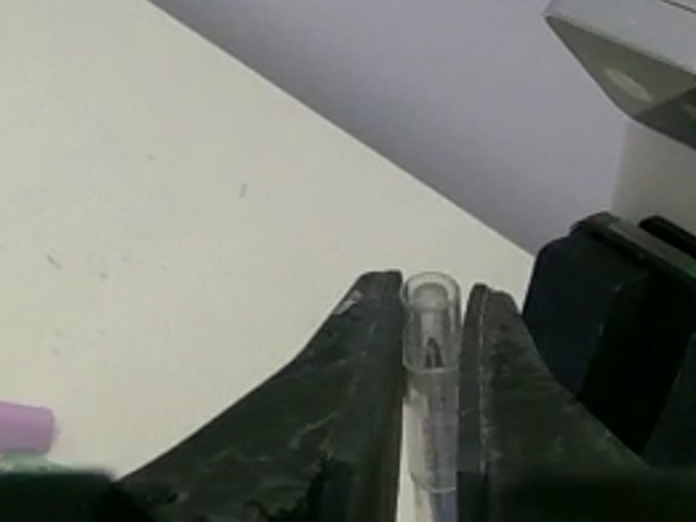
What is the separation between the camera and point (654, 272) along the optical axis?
0.612ft

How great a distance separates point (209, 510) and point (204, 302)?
57.0 centimetres

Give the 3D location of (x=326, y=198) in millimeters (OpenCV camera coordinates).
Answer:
(-13, -45, 747)

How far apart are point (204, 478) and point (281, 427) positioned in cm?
1.3

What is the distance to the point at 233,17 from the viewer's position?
85.5 centimetres

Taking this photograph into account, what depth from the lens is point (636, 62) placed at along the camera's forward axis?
167 millimetres

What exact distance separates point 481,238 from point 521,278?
1.71 inches

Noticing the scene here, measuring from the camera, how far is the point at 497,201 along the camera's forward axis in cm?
82.4

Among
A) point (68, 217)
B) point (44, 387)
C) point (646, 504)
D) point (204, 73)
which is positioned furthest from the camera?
point (204, 73)

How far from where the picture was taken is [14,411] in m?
0.52

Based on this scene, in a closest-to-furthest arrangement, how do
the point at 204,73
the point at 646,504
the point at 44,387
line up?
the point at 646,504 → the point at 44,387 → the point at 204,73

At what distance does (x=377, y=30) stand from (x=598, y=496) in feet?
2.59

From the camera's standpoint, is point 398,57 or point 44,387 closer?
point 44,387

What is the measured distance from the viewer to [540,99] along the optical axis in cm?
76.5

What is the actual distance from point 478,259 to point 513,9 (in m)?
0.18

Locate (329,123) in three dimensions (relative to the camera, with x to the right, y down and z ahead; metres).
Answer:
(-0.013, -0.106, 0.810)

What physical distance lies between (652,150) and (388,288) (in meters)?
0.08

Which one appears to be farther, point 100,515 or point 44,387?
point 44,387

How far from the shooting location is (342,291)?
687 millimetres

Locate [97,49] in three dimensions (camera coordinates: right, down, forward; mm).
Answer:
(-178, -153, 772)

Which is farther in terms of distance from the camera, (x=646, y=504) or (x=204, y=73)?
(x=204, y=73)

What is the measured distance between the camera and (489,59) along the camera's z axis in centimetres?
76.9

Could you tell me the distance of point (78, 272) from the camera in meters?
0.62
